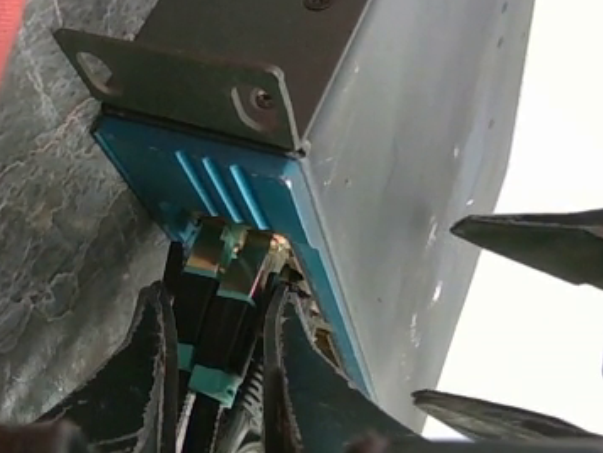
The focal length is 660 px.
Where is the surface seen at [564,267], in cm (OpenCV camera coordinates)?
(10.7, 1.7, 28.2)

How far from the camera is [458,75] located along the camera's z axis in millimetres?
247

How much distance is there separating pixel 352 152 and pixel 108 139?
0.051 meters

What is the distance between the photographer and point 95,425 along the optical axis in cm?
7.4

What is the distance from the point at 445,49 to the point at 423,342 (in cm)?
18.7

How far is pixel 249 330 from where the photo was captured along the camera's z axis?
136 millimetres

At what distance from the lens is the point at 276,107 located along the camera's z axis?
0.104 metres

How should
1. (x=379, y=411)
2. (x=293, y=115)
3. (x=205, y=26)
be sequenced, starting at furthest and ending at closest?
(x=205, y=26) → (x=293, y=115) → (x=379, y=411)

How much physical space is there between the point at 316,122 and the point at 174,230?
4.6 cm

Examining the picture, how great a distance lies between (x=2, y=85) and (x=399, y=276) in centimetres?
16.4

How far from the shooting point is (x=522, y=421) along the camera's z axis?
22.9cm

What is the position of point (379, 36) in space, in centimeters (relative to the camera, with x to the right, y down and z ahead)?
(1.6, -3.9, 13.8)

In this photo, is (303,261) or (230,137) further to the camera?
(303,261)

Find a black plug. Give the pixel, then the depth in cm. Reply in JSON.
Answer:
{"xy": [228, 254], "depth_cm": 13.8}

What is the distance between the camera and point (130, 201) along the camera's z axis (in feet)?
0.481

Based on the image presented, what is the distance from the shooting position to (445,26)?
19.9 cm

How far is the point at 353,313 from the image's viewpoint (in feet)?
0.609

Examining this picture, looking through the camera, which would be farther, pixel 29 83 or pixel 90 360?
pixel 90 360
